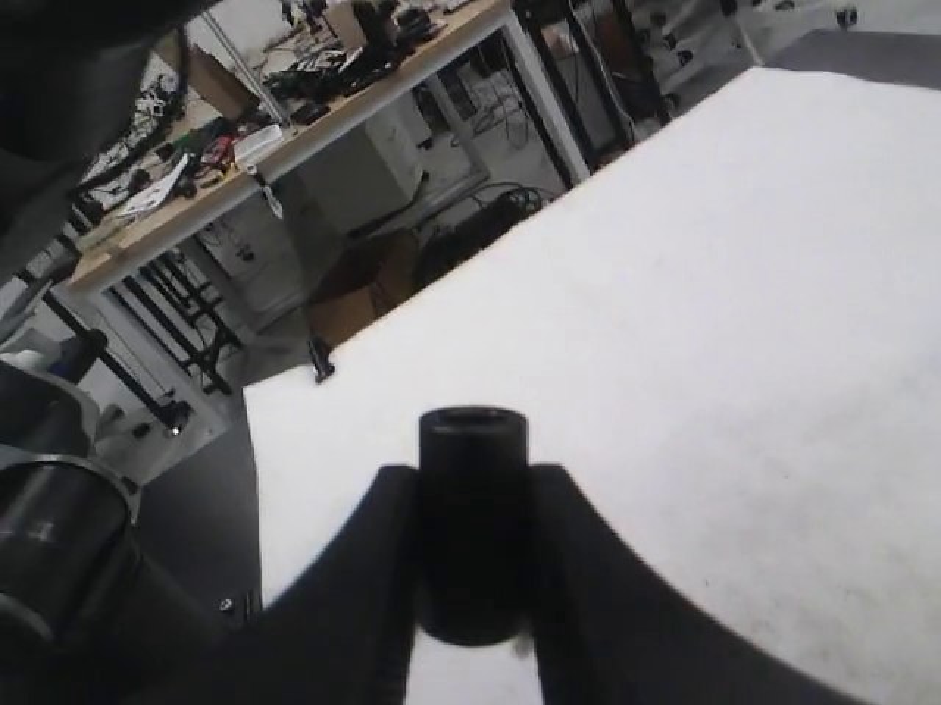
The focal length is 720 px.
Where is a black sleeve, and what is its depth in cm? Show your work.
Position in the image: (474, 439)
Edges: (472, 407), (477, 645)
Apparent size = sqrt((477 - 472)**2 + (645 - 407)**2) = 238 px
Physical size ~ 3.5 cm
Distance from the camera = focal length * physical size / apparent size = 720 * 3.5 / 238 = 10.6 cm
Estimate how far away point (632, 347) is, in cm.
48.8
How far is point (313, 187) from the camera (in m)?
3.039
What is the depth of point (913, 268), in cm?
41.6
